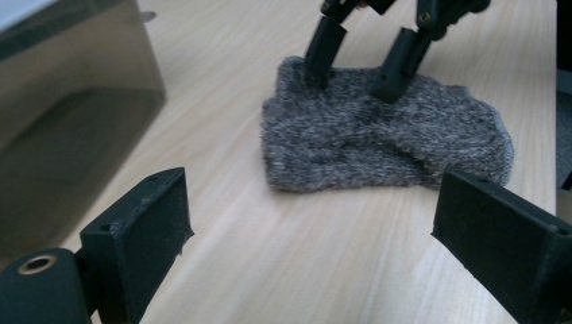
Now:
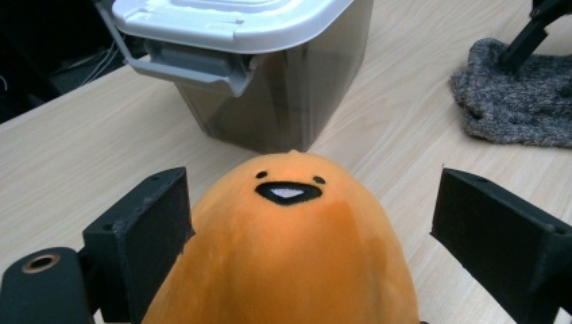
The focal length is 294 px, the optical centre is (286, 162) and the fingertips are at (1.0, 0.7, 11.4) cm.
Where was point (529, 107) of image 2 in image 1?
[333, 140]
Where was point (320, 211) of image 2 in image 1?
out of view
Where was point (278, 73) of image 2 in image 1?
out of view
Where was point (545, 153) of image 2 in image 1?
[358, 195]
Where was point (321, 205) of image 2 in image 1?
out of view
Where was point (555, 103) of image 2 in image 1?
[356, 133]
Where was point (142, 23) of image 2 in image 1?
out of view
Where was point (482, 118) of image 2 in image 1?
[272, 168]
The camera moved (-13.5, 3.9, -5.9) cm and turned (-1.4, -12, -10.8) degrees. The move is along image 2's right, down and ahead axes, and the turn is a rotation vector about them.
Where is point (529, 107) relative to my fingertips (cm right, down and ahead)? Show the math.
Match in image 1: (333, 140)
Lens distortion: small
Corrected for the turn = (333, 140) rotated by (1.4, 12, 10.8) degrees = (403, 147)
Parallax in x = 403 - 529 = -126 px
Pixels from centre = 403 - 286 = 117 px
Depth = (focal length * move right - pixels from centre * move ahead) / parallax = (294 * (-13.5) - 117 * (-5.9)) / (-126) = (-3969 - (-690.3)) / (-126) = -3278.7 / (-126) = 26.0 cm
Right of the camera ≈ 21.8 cm
Down from the camera ≈ -4.9 cm
Offset = (right, down, depth) - fingertips = (21.8, -4.9, 26.0) - (1.0, 0.7, 11.4) = (20.8, -5.6, 14.6) cm
Between the fingers? no
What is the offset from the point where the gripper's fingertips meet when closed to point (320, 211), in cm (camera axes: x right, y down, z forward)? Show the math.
Match in image 1: out of view, so can't triangulate
Depth ≈ 12.2 cm
Right of the camera = (x - centre x) * depth / focal length = (320 - 286) * 12.2 / 294 = 1.4 cm
Down from the camera = (y - centre y) * depth / focal length = (211 - 162) * 12.2 / 294 = 2.0 cm
Offset = (right, down, depth) - fingertips = (1.4, 2.0, 12.2) - (1.0, 0.7, 11.4) = (0.4, 1.3, 0.8) cm
Between the fingers? maybe
